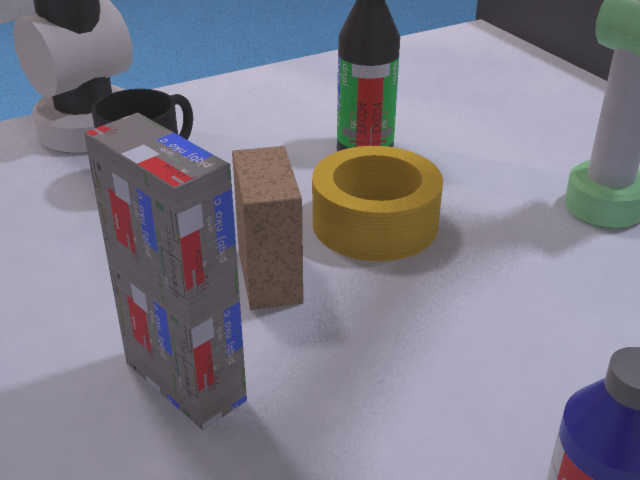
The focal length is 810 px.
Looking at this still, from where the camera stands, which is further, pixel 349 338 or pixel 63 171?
pixel 63 171

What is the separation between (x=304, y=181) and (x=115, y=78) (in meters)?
1.814

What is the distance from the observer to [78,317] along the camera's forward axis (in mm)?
612

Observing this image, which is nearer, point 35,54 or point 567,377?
point 567,377

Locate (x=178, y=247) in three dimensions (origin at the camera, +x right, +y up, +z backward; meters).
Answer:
(-0.077, -0.004, -0.439)

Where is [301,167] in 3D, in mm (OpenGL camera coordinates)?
(-18, 71, -797)

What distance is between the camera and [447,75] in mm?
980

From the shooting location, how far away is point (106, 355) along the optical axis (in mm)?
578

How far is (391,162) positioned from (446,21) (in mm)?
2259

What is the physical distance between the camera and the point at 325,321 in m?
0.608

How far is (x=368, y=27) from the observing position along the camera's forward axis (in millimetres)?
732

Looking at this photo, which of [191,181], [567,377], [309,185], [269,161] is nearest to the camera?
[191,181]

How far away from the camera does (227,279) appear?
0.475 metres

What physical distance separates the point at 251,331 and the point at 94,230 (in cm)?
19.7

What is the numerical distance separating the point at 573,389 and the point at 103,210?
0.332 meters

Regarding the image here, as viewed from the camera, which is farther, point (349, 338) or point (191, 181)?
point (349, 338)

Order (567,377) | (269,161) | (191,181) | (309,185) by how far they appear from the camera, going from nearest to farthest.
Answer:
(191,181) → (567,377) → (269,161) → (309,185)

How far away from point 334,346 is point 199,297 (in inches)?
5.97

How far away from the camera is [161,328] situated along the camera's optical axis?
501 millimetres

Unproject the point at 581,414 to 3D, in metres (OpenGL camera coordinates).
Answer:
(0.129, -0.086, -0.400)

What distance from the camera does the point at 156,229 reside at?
0.449 meters

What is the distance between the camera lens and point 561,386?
553mm

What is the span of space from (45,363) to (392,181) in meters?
0.335
